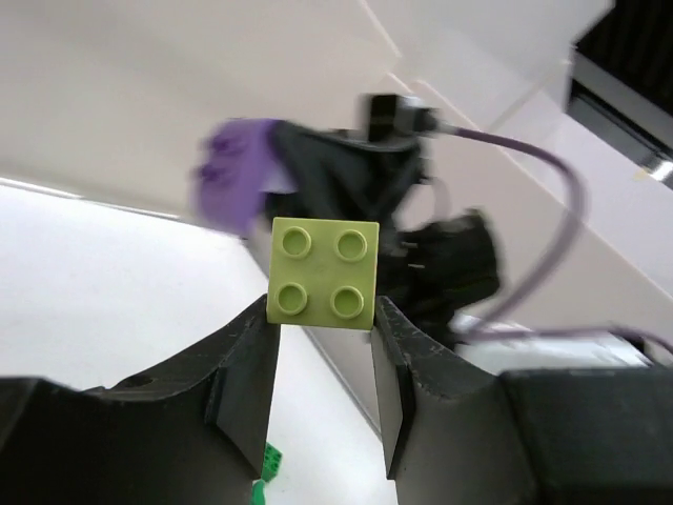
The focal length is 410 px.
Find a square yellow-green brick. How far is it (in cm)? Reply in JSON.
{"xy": [323, 258], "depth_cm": 12.6}
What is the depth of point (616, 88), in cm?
319.0
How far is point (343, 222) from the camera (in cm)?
12.7
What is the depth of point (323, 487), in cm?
58.0
